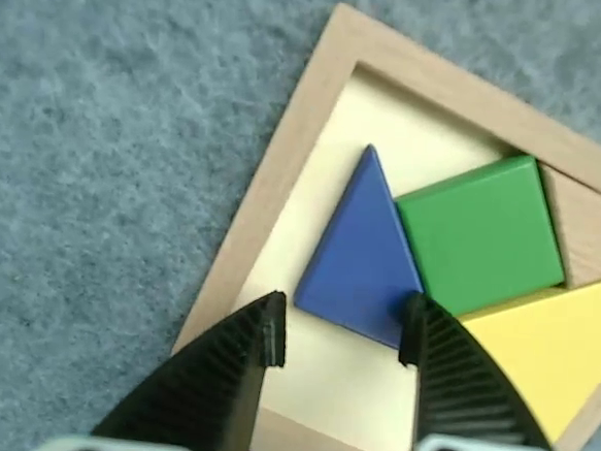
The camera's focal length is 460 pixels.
Please report the distance between the lens and the square wooden tray located at column 274, row 184. I need it in cm. Round it. Tell me briefly.
=> 12 centimeters.
Camera distance of the yellow triangle located at column 535, row 348? I need it in cm. Round it. Tell me briefly.
=> The camera is 12 centimeters from the yellow triangle located at column 535, row 348.
Give the depth of the spot at pixel column 424, row 40 relative to the camera. I need it in cm. Round it. Tell me briefly.
=> It's roughly 11 centimeters from the lens.
The green square located at column 479, row 234: less than 8.2 centimeters from camera?
=> nope
Give me the depth of the spot at pixel column 287, row 139. I need it in cm. Round it. Tell me briefly.
=> 11 centimeters or so.
Need depth of the blue triangle located at column 360, row 257 from the camera. I need it in cm. Round it. Tell me briefly.
=> The camera is 12 centimeters from the blue triangle located at column 360, row 257.
